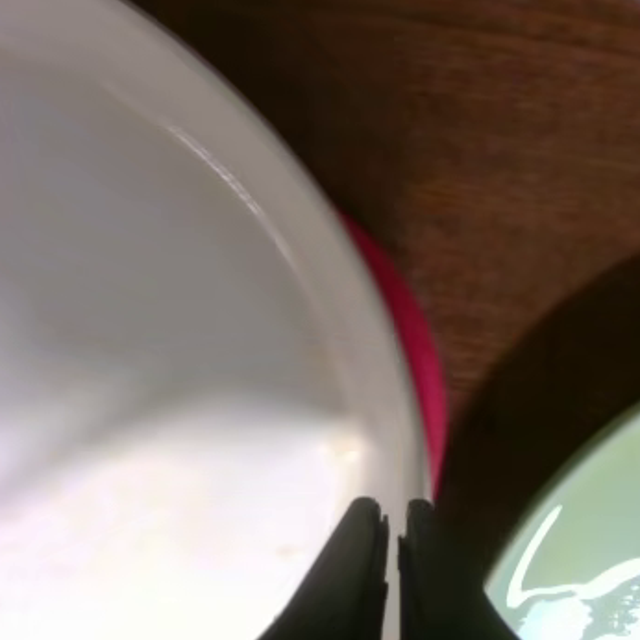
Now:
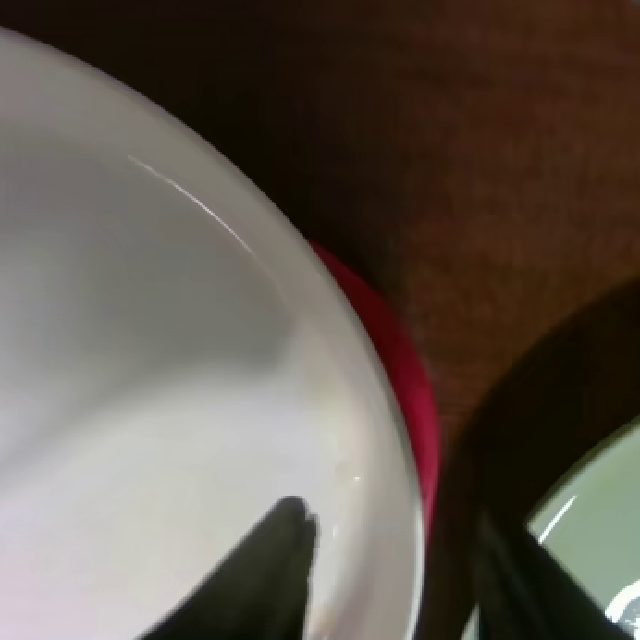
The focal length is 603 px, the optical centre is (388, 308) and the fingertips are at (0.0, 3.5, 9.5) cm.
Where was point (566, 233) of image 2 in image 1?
[583, 195]
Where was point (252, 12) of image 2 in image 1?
out of view
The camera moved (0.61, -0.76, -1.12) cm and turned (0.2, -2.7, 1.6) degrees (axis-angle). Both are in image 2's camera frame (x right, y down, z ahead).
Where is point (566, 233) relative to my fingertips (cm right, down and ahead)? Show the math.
Same point in image 1: (583, 195)
Lens distortion: small
Without the rotation = (583, 195) rotated by (-0.2, 2.7, -1.6) degrees = (611, 189)
Shift in x = 611 - 566 = 45 px
Pixels from centre = 611 - 388 = 223 px
Depth = (focal length * move right - pixels from centre * move ahead) / shift = (603 * 0.61 - 223 * (-1.12)) / 45 = (367.83 - (-249.76)) / 45 = 617.59 / 45 = 13.7 cm
Right of the camera = (x - centre x) * depth / focal length = (566 - 388) * 13.7 / 603 = 4.0 cm
Down from the camera = (y - centre y) * depth / focal length = (233 - 308) * 13.7 / 603 = -1.7 cm
From the fingertips = (right, down, depth) - fingertips = (4.0, -1.7, 13.7) - (0.0, 3.5, 9.5) = (4.0, -5.2, 4.2) cm
Between the fingers? no
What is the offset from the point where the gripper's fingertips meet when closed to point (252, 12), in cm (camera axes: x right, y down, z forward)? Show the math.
Same point in image 1: out of view, so can't triangulate
Estimated depth ≈ 13.0 cm
Right of the camera = (x - centre x) * depth / focal length = (252 - 388) * 13.0 / 603 = -2.9 cm
Down from the camera = (y - centre y) * depth / focal length = (12 - 308) * 13.0 / 603 = -6.4 cm
From the fingertips = (right, down, depth) - fingertips = (-2.9, -6.4, 13.0) - (0.0, 3.5, 9.5) = (-2.9, -9.9, 3.5) cm
Between the fingers? no
